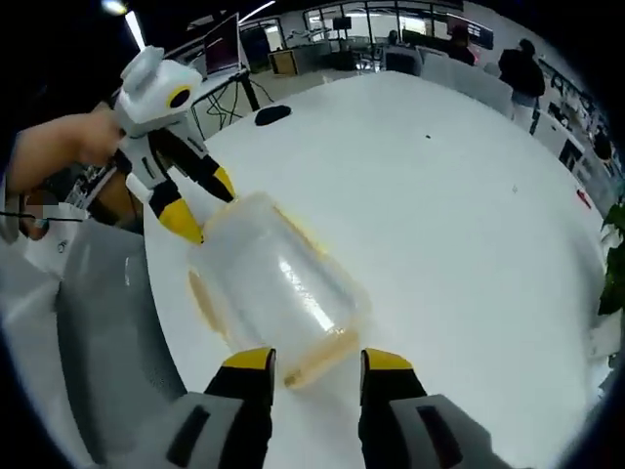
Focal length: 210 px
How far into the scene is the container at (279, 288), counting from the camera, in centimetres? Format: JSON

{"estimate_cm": 23.3}

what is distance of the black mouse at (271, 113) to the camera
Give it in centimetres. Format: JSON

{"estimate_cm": 45.3}

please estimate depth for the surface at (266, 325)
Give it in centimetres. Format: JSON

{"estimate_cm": 21.4}

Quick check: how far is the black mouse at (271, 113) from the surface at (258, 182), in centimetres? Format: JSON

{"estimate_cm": 26.9}

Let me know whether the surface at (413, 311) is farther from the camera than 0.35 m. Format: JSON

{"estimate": false}

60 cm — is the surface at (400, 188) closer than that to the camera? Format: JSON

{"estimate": true}

